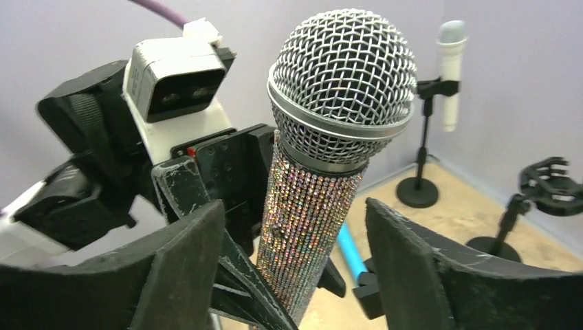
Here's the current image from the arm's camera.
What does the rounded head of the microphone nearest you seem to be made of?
It seems to be made of metal mesh.

How far back from the lens is the blue rod at (354, 251) (cm)? Just the number.
66.0

Need depth of pixel (249, 283) from the camera. Measure in cm. Just the number.
16.5

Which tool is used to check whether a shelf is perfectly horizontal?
A spirit level

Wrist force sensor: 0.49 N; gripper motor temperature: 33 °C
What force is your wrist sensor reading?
My wrist force sensor is reading 0.49 N.

I'd like to know the distance between the blue rod at (354, 251) and pixel (169, 94). Measure in cm. Just the number.
58.5

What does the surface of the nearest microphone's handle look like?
It is covered in rows of tiny, sparkly, multicoloured dots like rhinestones.

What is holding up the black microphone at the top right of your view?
A black stand, but that microphone is whitish, not black.

